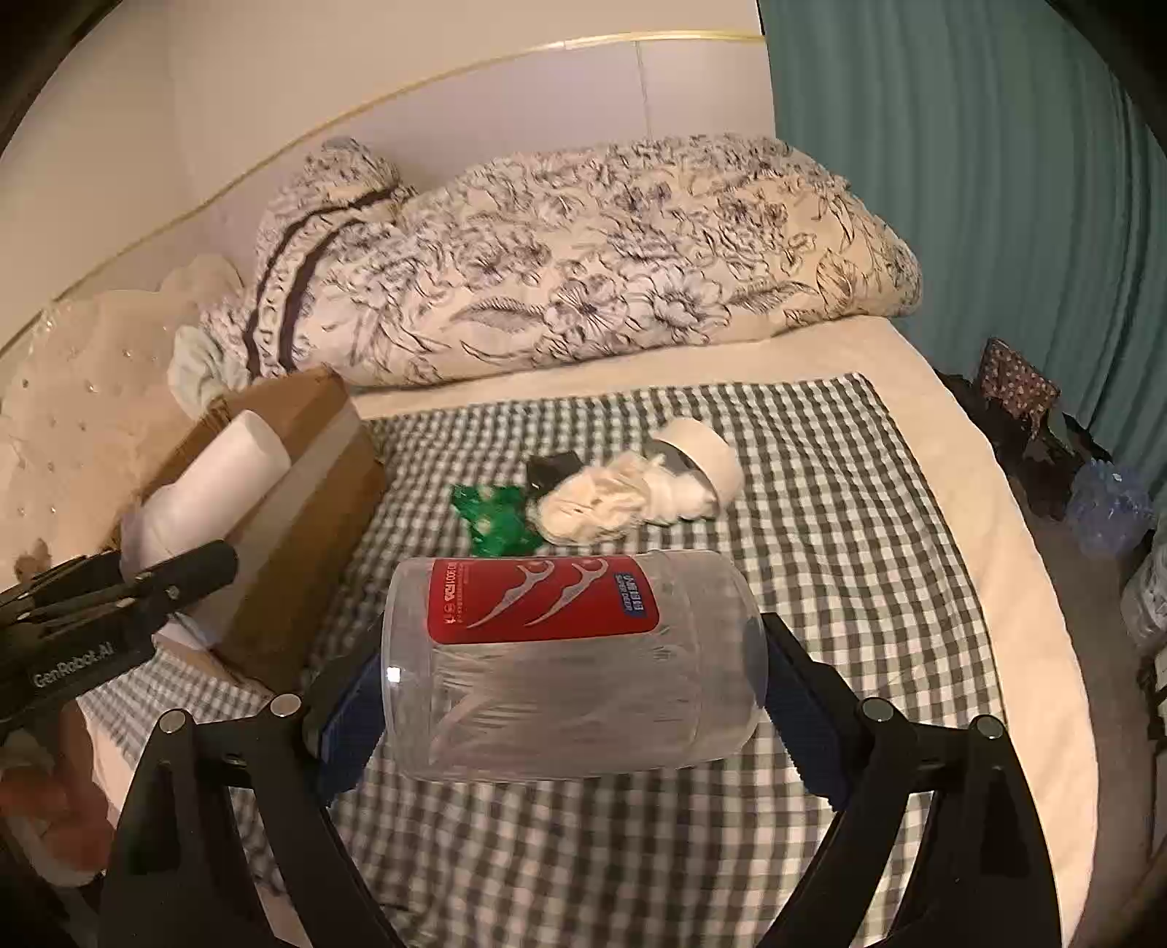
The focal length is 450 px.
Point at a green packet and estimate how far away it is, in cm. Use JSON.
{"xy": [492, 508], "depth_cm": 36.2}
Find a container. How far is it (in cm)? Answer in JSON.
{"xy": [540, 666], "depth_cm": 8.9}
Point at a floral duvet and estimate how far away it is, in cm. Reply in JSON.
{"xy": [553, 258], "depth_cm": 53.6}
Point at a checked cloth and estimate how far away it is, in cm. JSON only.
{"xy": [840, 541], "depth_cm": 30.8}
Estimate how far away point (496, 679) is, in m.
0.087
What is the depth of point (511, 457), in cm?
46.4
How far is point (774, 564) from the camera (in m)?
0.309
